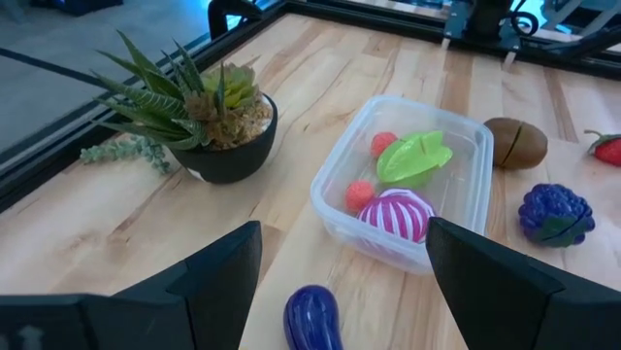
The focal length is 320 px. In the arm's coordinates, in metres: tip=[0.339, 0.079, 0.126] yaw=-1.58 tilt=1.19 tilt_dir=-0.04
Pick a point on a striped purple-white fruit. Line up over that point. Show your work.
Striped purple-white fruit: at (397, 214)
Spot straight below the gripper: below the picture
Gap right in the picture ≈ 0.057 m
Gap up in the picture ≈ 0.085 m
Picture right, in the arm's axes = (cos(yaw), sin(yaw)) = (cos(-1.58), sin(-1.58)) = (-0.009, -1.000)
Picture up, in the arm's axes = (-sin(yaw), cos(yaw)) = (1.000, -0.009)
Move = gap right × picture right + gap up × picture up = 0.057 × (-0.009, -1.000) + 0.085 × (1.000, -0.009) = (0.084, -0.058) m
Target = tip + move = (0.339, 0.079) + (0.084, -0.058) = (0.423, 0.021) m
Distance to move = √(0.084² + (-0.058)²) = 0.102 m
Lined up to begin with (within 0.02 m)? 0.102 ≥ 0.02, so no
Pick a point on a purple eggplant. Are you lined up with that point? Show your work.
Purple eggplant: at (312, 318)
Spot straight below the gripper: below the picture
Gap right in the picture ≈ -0.002 m
Gap up in the picture ≈ 0.015 m
Picture right, in the arm's axes = (cos(yaw), sin(yaw)) = (cos(-1.58), sin(-1.58)) = (-0.009, -1.000)
Picture up, in the arm's axes = (-sin(yaw), cos(yaw)) = (1.000, -0.009)
Move = gap right × picture right + gap up × picture up = -0.002 × (-0.009, -1.000) + 0.015 × (1.000, -0.009) = (0.015, 0.002) m
Target = tip + move = (0.339, 0.079) + (0.015, 0.002) = (0.354, 0.081) m
Distance to move = √(0.015² + 0.002²) = 0.015 m
Lined up (within 0.02 m)? 0.015 < 0.02, so yes
